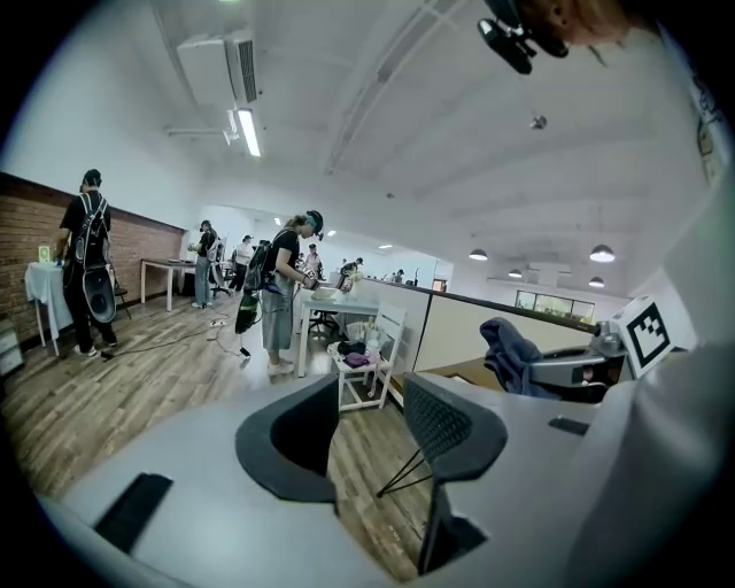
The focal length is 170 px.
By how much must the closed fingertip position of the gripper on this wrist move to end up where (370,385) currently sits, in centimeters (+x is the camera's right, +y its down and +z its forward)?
(-2.6, 81.8, 136.4)

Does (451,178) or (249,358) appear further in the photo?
(451,178)

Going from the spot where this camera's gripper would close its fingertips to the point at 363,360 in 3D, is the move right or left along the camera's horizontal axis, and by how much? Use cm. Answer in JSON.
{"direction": "left", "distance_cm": 6.9}

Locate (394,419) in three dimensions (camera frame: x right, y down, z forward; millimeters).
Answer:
(171, 995, 1146)

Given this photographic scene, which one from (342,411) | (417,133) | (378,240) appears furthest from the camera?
(378,240)

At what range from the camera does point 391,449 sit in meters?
0.86

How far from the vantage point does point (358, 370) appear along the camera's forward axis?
1101 millimetres

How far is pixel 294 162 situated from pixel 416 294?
4.18 meters

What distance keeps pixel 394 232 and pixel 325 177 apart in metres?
2.36

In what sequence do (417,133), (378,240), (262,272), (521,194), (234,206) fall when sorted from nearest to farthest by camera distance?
(262,272)
(417,133)
(521,194)
(234,206)
(378,240)

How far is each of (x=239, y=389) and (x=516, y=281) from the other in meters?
7.38

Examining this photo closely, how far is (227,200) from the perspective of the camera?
3088 mm

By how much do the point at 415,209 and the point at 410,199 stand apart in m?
0.32

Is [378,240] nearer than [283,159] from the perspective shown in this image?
No

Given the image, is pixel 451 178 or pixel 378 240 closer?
pixel 451 178

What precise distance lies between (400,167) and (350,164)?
3.642ft

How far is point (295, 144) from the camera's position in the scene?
8.712 feet

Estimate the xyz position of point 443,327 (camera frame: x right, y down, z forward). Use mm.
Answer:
(474, 245, 1084)

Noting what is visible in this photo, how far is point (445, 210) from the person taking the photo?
15.366 ft

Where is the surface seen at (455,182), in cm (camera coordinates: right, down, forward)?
(188.4, -247.9, 332.3)

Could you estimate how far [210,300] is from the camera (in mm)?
3010

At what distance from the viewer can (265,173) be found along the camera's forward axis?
324.0 centimetres

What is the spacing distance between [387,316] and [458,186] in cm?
384.5

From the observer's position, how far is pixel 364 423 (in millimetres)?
1071

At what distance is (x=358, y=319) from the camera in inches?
89.75

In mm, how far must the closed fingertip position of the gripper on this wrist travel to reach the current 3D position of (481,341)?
949

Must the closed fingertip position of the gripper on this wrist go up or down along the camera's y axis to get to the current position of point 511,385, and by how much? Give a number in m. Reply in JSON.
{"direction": "down", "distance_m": 0.071}
